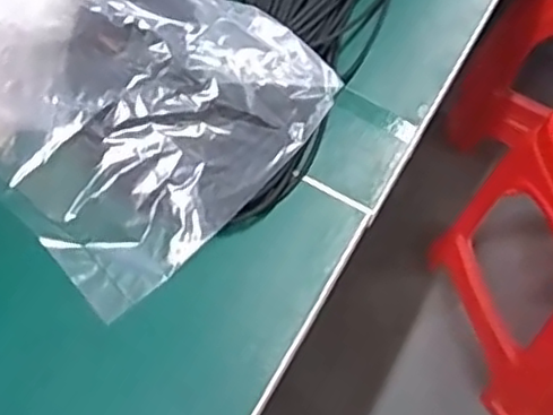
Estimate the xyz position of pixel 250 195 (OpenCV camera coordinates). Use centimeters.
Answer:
(-1.8, -1.0, 51.7)

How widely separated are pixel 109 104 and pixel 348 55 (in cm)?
22.5

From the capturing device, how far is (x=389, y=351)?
51.81 inches

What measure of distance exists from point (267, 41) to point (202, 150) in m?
0.100

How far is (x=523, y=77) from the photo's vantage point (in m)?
1.741

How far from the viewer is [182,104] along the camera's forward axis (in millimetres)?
507

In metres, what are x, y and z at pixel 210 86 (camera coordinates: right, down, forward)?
(-0.046, -0.085, 0.508)

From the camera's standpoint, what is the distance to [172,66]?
498 mm

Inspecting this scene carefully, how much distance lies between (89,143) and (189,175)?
7.1 centimetres

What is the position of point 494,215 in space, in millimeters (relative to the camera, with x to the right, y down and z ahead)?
(416, 11, 1425)

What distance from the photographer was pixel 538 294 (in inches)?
56.92

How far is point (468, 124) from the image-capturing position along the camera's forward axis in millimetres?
1339

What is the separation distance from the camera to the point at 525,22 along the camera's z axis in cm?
122.9

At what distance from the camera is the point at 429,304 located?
1.323 m

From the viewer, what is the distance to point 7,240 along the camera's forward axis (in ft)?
1.697
